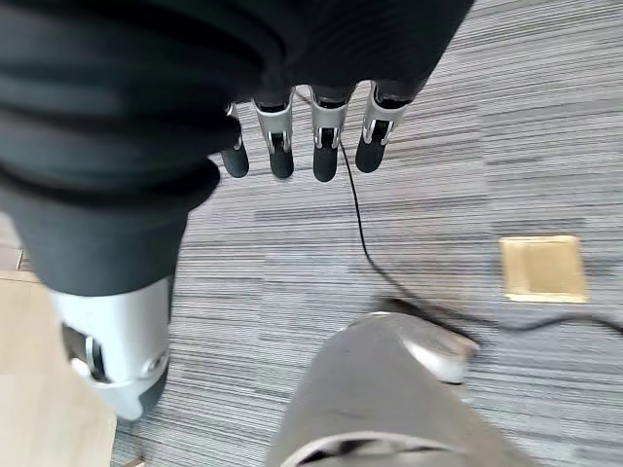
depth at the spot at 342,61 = 2.9 inches
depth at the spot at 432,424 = 4.4 inches
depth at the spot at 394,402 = 5.0 inches
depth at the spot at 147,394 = 3.8 inches
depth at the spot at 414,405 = 4.9 inches
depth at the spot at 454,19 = 2.7 inches
